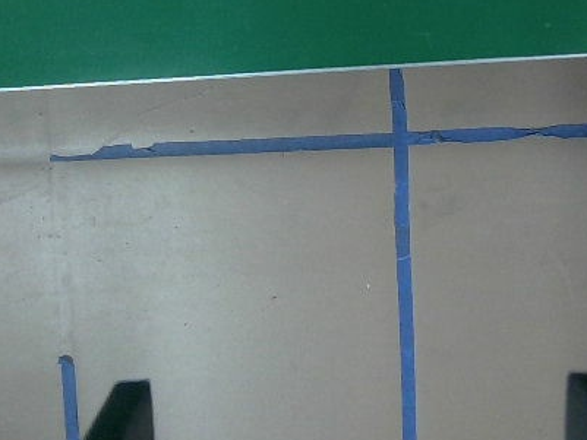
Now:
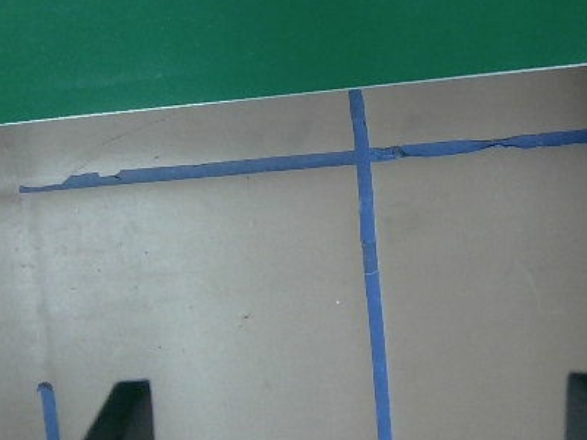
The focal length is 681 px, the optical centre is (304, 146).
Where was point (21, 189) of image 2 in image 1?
[52, 158]
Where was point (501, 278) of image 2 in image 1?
[534, 268]
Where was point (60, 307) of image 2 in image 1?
[85, 280]
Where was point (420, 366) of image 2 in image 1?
[448, 354]
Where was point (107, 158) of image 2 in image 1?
[141, 130]
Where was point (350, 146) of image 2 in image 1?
[388, 129]
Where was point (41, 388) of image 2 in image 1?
[62, 361]
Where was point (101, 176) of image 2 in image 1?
[134, 147]
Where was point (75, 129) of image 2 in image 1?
[110, 99]
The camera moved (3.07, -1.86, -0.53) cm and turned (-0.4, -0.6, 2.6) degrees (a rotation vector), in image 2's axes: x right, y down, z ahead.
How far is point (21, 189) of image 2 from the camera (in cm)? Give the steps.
Same point in image 1: (52, 158)
Lens distortion: small
With the camera's turn undone = (52, 158) rotated by (0.4, 0.6, -2.6) degrees = (61, 164)
Parallax in x = 61 - 21 = 40 px
Pixels from centre = 61 - 304 = -243 px
Depth = (focal length × move right - pixels from centre × move ahead) / parallax = (681 × 3.07 - (-243) × (-0.53)) / 40 = (2090.67 - 128.79) / 40 = 1961.88 / 40 = 49.0 cm
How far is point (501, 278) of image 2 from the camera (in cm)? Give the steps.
Same point in image 1: (534, 268)
Lens distortion: small
With the camera's turn undone = (534, 268) rotated by (0.4, 0.6, -2.6) degrees = (547, 253)
Parallax in x = 547 - 501 = 46 px
Pixels from centre = 547 - 304 = 243 px
Depth = (focal length × move right - pixels from centre × move ahead) / parallax = (681 × 3.07 - 243 × (-0.53)) / 46 = (2090.67 - (-128.79)) / 46 = 2219.46 / 46 = 48.2 cm
